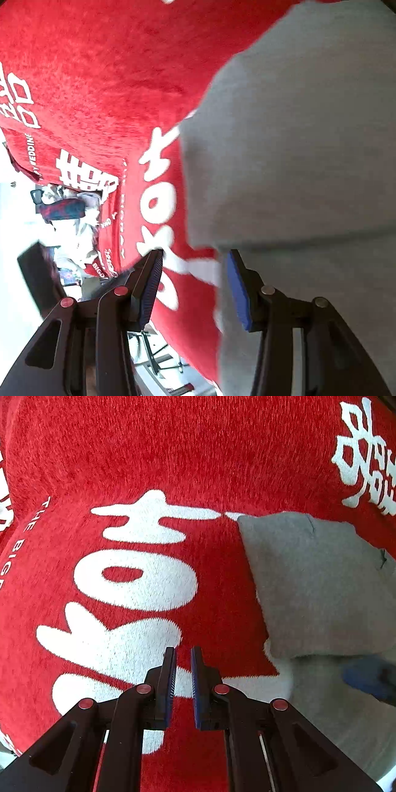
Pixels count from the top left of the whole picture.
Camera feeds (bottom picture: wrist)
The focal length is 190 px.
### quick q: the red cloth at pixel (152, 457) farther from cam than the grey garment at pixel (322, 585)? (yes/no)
Yes.

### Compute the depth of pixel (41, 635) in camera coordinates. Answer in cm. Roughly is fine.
15 cm.

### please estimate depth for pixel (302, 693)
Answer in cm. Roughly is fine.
13 cm.

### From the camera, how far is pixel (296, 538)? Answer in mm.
198 mm.

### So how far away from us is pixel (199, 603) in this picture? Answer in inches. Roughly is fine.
7 in.

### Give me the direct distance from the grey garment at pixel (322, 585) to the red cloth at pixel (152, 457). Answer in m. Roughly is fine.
0.26 m.

